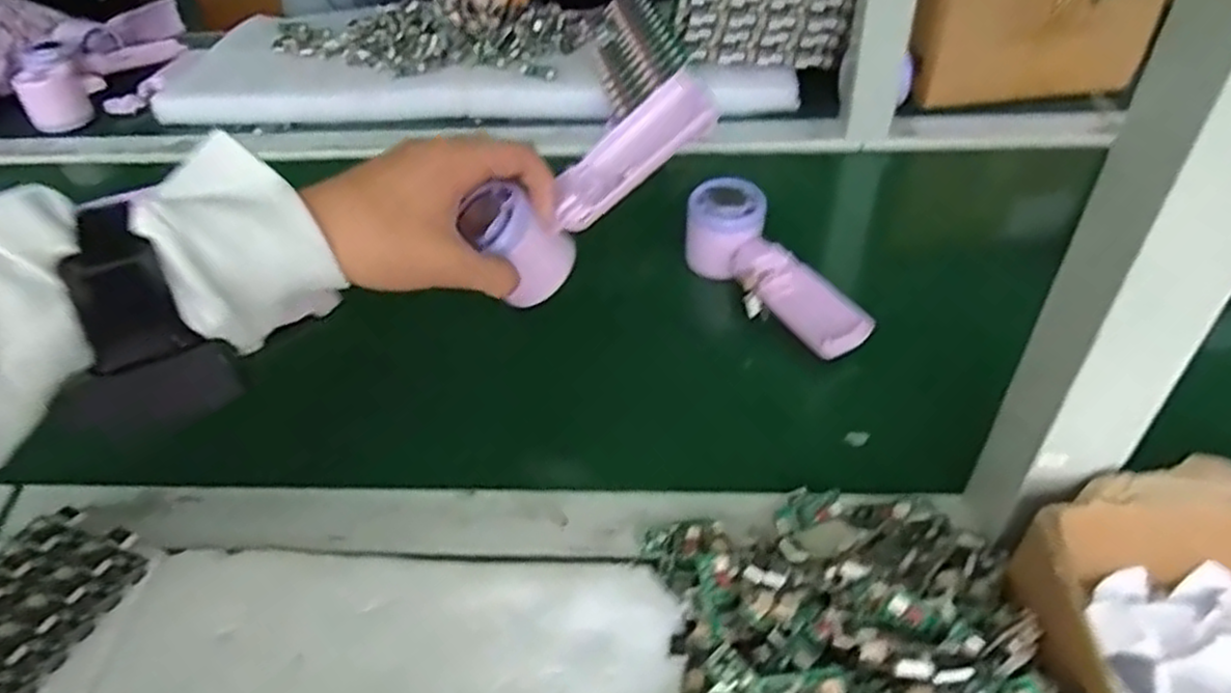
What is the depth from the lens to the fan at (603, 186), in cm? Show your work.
Opposite edges: (478, 250), (711, 95)
Actual span across the line of sight ≈ 15.9 cm
Span in the image = √((711 − 478)² + (250 − 95)²) = 280 px
Focal length ≈ 770 px
Distance from the camera = focal length × actual span ÷ span in the image = 770 × 15.9 ÷ 280 = 43.7 cm
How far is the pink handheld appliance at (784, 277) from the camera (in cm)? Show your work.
Opposite edges: (692, 191), (838, 358)
Actual span across the line of sight ≈ 15.9 cm
Span in the image = √((838 − 692)² + (358 − 191)²) = 222 px
Distance from the camera = focal length × actual span ÷ span in the image = 770 × 15.9 ÷ 222 = 55.1 cm
